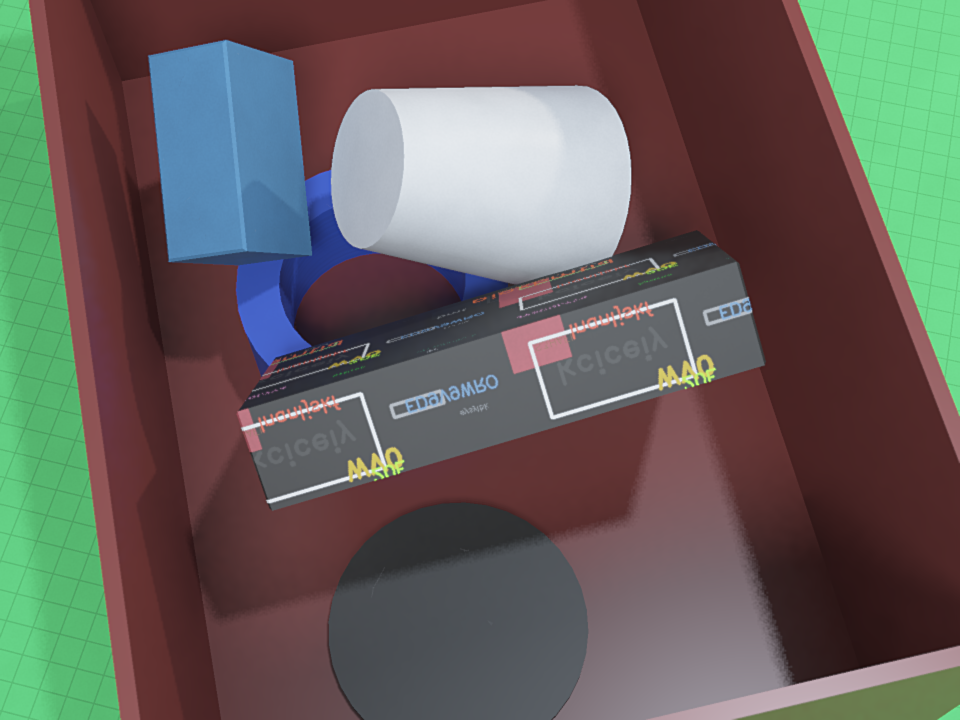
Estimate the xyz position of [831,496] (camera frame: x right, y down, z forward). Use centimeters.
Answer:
(13.7, 5.3, 57.6)

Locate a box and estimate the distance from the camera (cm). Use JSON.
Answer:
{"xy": [499, 368], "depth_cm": 47.8}

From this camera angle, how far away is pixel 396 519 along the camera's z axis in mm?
608

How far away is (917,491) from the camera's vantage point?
48.3 centimetres

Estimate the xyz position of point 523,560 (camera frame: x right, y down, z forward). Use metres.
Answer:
(0.018, 0.081, 0.600)

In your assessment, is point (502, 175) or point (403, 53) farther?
point (403, 53)

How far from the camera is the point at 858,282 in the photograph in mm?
497

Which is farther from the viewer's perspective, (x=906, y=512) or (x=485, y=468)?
(x=485, y=468)

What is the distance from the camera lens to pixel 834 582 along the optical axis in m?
0.596

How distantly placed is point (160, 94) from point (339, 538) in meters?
0.191

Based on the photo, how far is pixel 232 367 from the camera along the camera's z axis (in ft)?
2.100

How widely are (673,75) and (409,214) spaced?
211 mm

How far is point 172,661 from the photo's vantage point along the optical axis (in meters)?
0.491

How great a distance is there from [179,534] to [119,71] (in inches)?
9.54

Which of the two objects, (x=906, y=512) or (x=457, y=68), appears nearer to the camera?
(x=906, y=512)

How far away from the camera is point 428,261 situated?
0.548m

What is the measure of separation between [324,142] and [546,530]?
212 mm

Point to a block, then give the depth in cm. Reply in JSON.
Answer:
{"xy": [229, 155], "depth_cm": 54.7}

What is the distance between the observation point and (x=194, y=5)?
0.664 meters
